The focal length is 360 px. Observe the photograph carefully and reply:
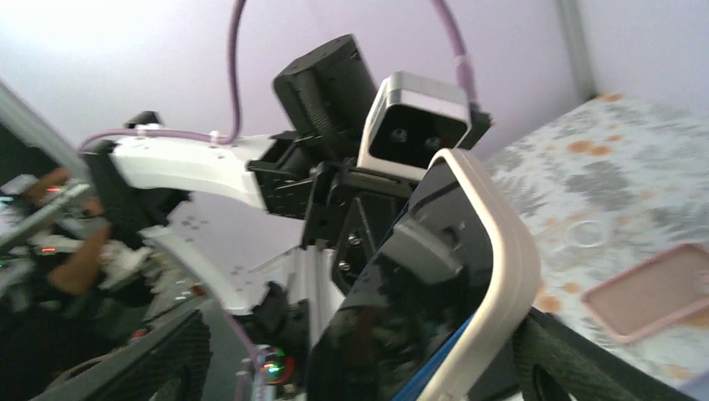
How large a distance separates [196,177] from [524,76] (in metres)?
0.716

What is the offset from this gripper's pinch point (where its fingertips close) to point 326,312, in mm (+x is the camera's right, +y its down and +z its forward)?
(-59, 174, 595)

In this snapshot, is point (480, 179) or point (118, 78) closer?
point (480, 179)

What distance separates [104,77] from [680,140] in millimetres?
1007

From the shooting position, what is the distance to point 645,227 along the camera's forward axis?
48.6 cm

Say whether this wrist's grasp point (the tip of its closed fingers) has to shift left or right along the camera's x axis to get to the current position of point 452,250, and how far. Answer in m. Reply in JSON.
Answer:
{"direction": "right", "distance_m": 0.027}

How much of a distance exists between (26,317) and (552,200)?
1.669m

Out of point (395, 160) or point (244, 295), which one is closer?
point (395, 160)

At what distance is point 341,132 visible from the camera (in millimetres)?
267

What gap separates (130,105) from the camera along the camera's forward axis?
70.7cm

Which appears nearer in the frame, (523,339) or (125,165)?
(523,339)

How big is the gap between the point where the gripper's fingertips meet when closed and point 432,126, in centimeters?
10.9

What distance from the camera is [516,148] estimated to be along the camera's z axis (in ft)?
2.521

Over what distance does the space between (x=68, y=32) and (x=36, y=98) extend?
0.504 ft

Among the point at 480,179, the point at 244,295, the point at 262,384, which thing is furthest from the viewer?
the point at 262,384

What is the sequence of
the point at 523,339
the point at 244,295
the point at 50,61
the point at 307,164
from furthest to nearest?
the point at 50,61
the point at 244,295
the point at 307,164
the point at 523,339

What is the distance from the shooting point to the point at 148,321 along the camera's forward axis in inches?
40.45

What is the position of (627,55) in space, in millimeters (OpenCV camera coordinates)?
(505, -276, 661)

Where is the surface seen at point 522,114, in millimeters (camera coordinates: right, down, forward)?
(382, -206, 818)

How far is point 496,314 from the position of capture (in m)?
0.085

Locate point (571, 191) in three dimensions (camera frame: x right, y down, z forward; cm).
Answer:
(36.2, -2.0, 59.9)

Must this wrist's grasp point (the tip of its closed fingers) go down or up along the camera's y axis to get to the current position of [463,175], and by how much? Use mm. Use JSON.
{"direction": "up", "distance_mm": 43}

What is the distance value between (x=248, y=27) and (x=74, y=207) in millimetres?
654

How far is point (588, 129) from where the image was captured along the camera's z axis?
2.279 feet

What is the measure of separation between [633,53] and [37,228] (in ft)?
4.421

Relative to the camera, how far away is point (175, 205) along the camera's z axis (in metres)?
0.471

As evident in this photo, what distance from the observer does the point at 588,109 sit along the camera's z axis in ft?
2.434
